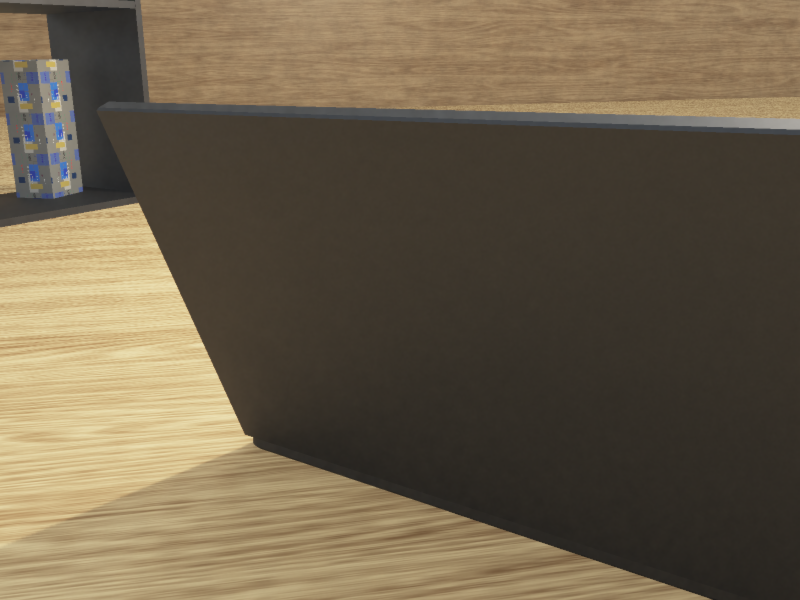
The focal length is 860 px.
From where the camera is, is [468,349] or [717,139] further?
[468,349]

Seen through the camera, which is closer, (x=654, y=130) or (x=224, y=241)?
(x=654, y=130)

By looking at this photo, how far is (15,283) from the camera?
0.850 meters

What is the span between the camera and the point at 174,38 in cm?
353.5

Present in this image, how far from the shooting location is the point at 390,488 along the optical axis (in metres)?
0.427

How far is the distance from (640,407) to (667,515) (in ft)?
0.177

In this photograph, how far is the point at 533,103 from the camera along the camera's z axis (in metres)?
3.891

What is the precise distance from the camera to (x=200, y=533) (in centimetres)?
39.5

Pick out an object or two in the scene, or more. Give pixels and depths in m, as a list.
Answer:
- laptop [506, 315]: 0.310 m

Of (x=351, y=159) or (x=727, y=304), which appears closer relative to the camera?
(x=727, y=304)

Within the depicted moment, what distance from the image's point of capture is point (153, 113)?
0.354 metres

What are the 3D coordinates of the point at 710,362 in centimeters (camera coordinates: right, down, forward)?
(9.8, 2.0, 27.2)

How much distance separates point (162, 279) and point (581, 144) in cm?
67.1

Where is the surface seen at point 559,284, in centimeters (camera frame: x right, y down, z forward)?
(5.3, -0.5, 28.8)

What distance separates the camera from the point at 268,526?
0.400 metres

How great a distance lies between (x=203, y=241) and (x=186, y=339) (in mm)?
298

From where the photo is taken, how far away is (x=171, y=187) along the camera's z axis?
0.378 meters

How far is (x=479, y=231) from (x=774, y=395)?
0.107 m
